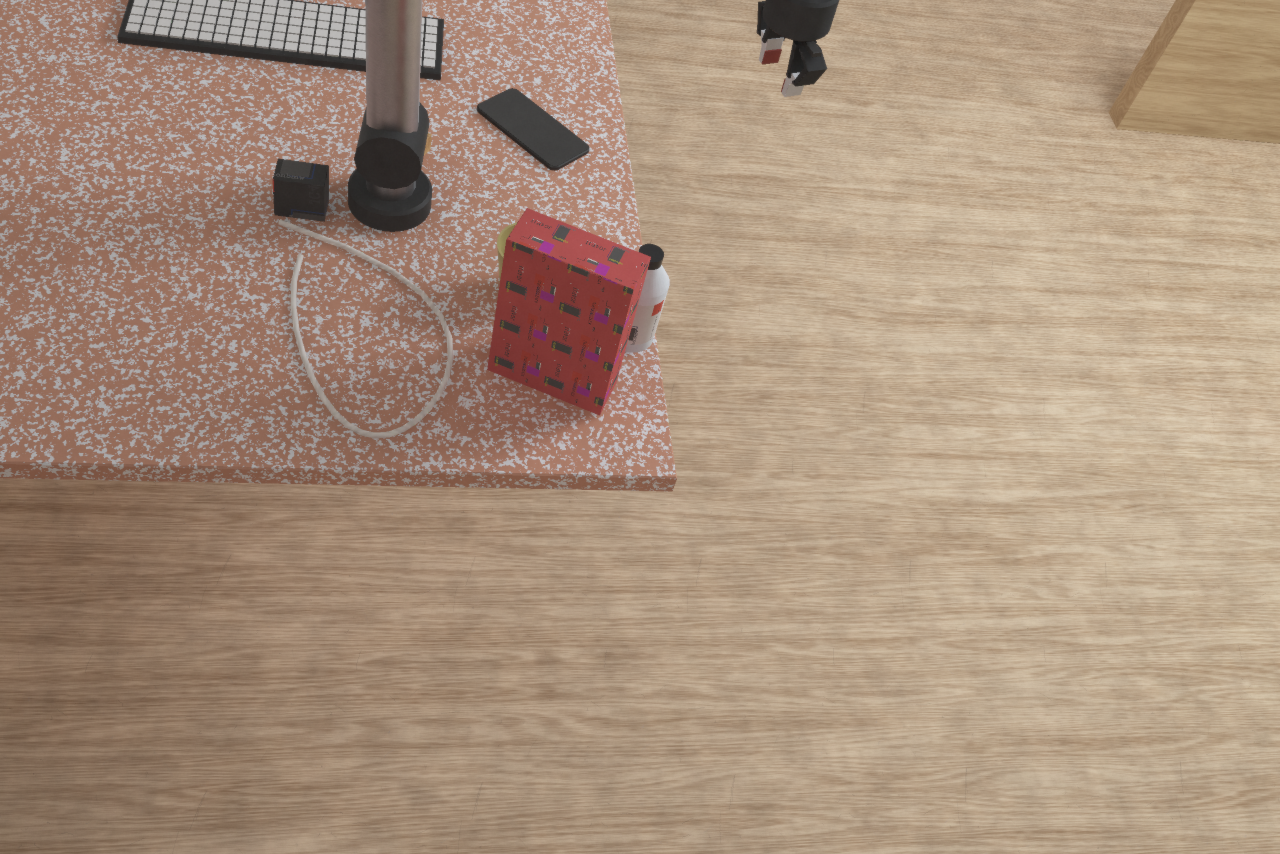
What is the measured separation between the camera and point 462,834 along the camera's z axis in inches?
69.28

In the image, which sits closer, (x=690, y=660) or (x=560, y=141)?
(x=560, y=141)

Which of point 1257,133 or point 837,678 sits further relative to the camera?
point 1257,133

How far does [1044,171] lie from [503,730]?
1.898 m

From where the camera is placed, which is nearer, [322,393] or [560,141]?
[322,393]

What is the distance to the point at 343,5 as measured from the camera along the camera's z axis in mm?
1857

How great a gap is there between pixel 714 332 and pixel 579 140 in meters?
0.745

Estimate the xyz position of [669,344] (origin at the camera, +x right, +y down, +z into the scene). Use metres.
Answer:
(0.056, -0.157, 2.395)

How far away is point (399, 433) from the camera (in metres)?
1.408

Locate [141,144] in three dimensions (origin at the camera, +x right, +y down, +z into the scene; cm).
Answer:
(-63.6, -36.0, 160.8)

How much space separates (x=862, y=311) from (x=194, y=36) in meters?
1.376

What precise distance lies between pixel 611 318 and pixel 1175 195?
2136 mm

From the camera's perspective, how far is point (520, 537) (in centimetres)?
207.2

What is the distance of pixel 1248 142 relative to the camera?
318.8 centimetres

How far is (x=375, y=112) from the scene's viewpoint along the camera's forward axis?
58.19 inches

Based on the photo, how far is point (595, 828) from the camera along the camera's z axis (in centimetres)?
180.1

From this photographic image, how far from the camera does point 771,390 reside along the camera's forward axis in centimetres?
237.3
